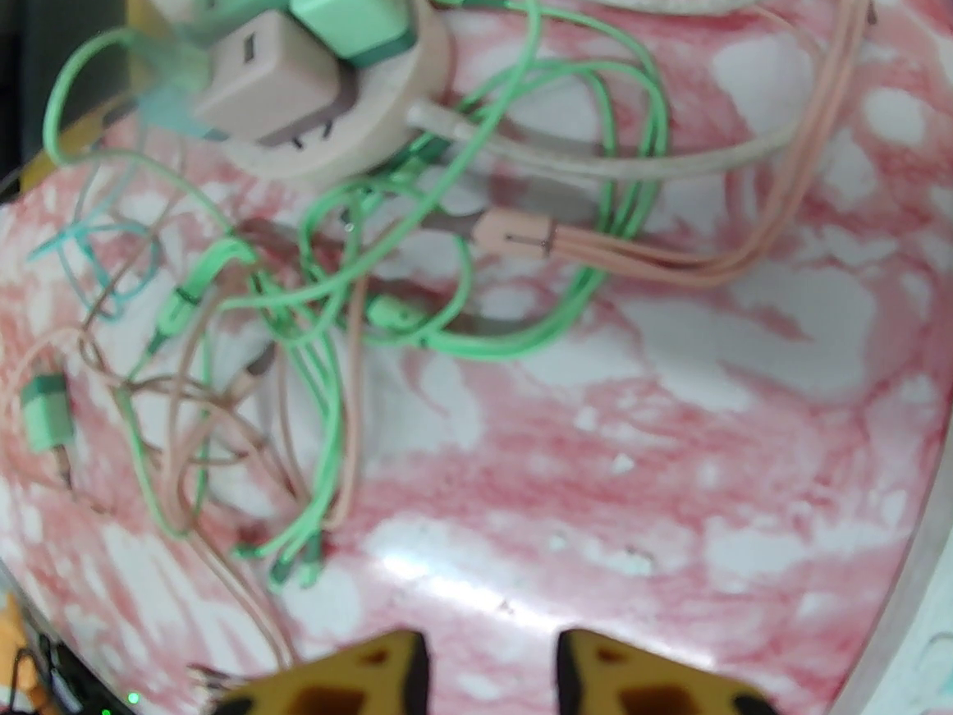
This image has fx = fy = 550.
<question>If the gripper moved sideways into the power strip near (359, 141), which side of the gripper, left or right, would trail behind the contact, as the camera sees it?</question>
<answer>Right</answer>
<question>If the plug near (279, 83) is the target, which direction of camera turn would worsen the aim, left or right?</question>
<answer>Right</answer>
